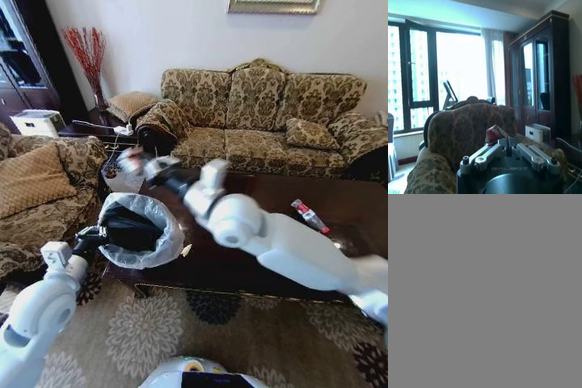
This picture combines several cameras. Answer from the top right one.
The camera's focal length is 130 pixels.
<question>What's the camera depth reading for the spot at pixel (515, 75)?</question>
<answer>3.32 meters</answer>
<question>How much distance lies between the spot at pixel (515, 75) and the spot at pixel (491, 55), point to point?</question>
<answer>0.78 meters</answer>
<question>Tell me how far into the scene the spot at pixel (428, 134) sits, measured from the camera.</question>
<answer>1.30 meters</answer>
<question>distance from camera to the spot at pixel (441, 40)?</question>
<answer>3.39 meters</answer>
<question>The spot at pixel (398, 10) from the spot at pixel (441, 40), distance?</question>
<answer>0.89 meters</answer>
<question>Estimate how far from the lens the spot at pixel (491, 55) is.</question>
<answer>3.60 meters</answer>
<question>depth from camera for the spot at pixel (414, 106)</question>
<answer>3.20 meters</answer>
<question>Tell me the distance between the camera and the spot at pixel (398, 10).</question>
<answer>2.80 meters</answer>
